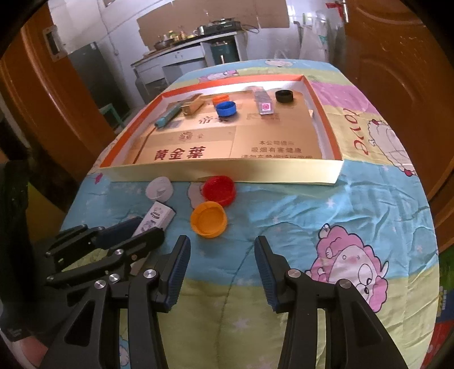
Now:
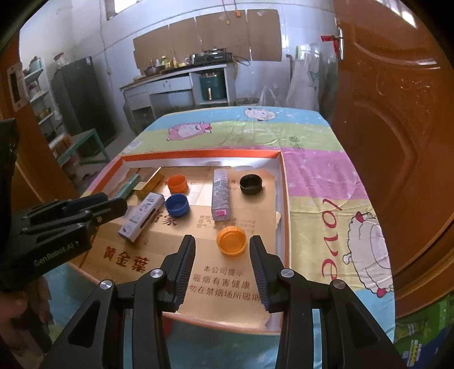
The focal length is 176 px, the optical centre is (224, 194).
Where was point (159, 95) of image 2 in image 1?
[172, 66]
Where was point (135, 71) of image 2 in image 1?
[143, 48]
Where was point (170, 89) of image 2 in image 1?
[183, 59]
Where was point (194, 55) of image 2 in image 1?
[202, 27]
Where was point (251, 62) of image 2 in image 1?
[259, 29]
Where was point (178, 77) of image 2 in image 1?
[189, 47]
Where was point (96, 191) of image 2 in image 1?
[140, 117]
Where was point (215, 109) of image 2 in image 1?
[237, 63]
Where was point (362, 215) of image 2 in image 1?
[377, 121]
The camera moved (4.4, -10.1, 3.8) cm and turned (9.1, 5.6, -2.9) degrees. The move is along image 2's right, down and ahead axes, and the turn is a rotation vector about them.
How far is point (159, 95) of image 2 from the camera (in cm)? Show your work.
Same point in image 1: (172, 66)
Lens distortion: too large to triangulate
Estimated depth: about 161.9 cm
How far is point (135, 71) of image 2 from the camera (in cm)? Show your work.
Same point in image 1: (143, 48)
Lens distortion: too large to triangulate
Estimated depth: about 170.8 cm
